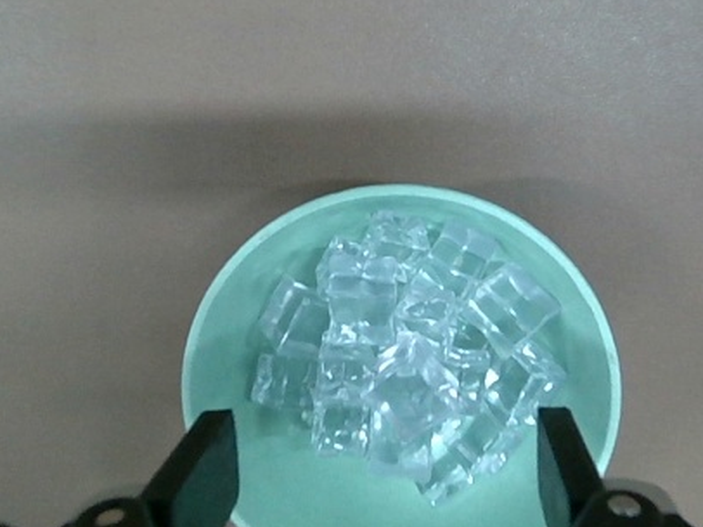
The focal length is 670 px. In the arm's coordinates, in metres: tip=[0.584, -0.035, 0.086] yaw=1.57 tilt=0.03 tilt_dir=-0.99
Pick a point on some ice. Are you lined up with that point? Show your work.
Ice: pixel (404, 351)
Spot straight below the gripper: (403, 329)
Gap right in the picture ≈ 0.000 m
Gap up in the picture ≈ -0.008 m
Picture right, in the arm's axes = (cos(yaw), sin(yaw)) = (cos(1.57), sin(1.57)) = (0.001, 1.000)
Picture up, in the arm's axes = (-sin(yaw), cos(yaw)) = (-1.000, 0.001)
Move = gap right × picture right + gap up × picture up = 0.000 × (0.001, 1.000) + (-0.008) × (-1.000, 0.001) = (0.008, 0.000) m
New position = tip + move = (0.584, -0.035) + (0.008, 0.000) = (0.592, -0.035) m
Distance to move = √(0.008² + 0.000²) = 0.008 m
Lined up (within 0.02 m)? 0.008 < 0.02, so yes
